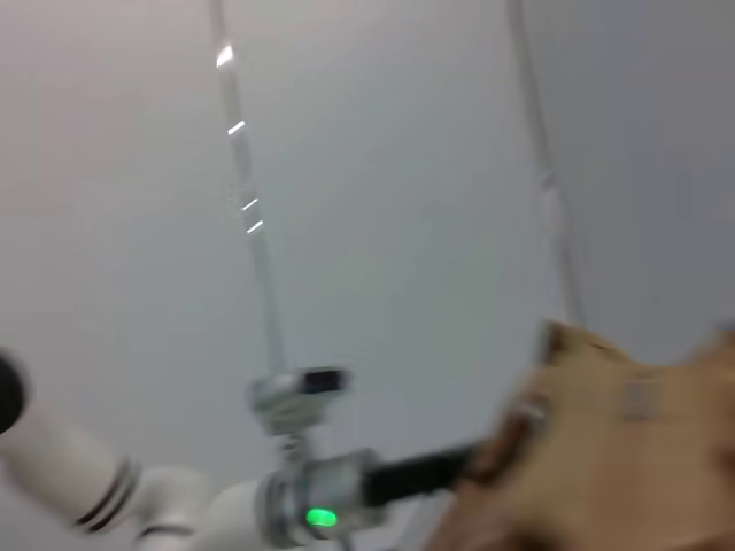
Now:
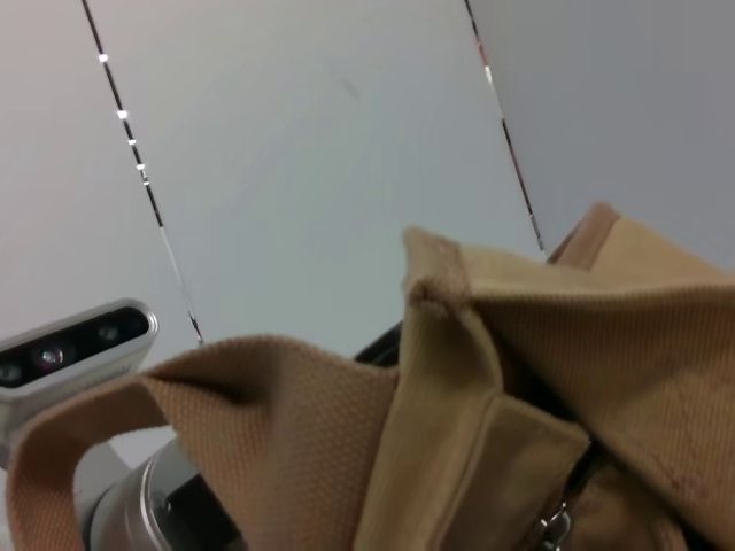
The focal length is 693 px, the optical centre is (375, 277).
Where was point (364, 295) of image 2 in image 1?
[422, 397]
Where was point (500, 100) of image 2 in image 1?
[549, 241]
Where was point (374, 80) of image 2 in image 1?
[445, 219]
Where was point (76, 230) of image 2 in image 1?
[197, 324]
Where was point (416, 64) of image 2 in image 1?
[480, 208]
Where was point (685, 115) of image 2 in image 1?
[700, 279]
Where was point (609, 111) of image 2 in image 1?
[639, 266]
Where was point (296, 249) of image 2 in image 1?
[369, 353]
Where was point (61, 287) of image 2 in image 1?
[180, 369]
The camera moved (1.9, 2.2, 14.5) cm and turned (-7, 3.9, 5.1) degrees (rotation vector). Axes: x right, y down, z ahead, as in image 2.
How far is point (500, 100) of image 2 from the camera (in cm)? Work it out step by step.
Same point in image 1: (549, 241)
Lens distortion: small
Without the rotation = (549, 241) rotated by (7, -3.9, -5.1) degrees = (494, 143)
Parallax in y = 143 - 100 = 43 px
Pixels from centre = 143 - 277 = -134 px
Depth = (focal length · move down - pixels from centre · move ahead) / parallax = (693 · 2.2 - (-134) · 14.5) / 43 = (1524.6 - (-1943)) / 43 = 3467.6 / 43 = 80.6 cm
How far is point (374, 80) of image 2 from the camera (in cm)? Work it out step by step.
Same point in image 1: (445, 219)
Lens distortion: small
Without the rotation = (445, 219) rotated by (7, -3.9, -5.1) degrees = (389, 129)
Parallax in y = 129 - 80 = 49 px
Pixels from centre = 129 - 277 = -148 px
Depth = (focal length · move down - pixels from centre · move ahead) / parallax = (693 · 2.2 - (-148) · 14.5) / 49 = (1524.6 - (-2146)) / 49 = 3670.6 / 49 = 74.9 cm
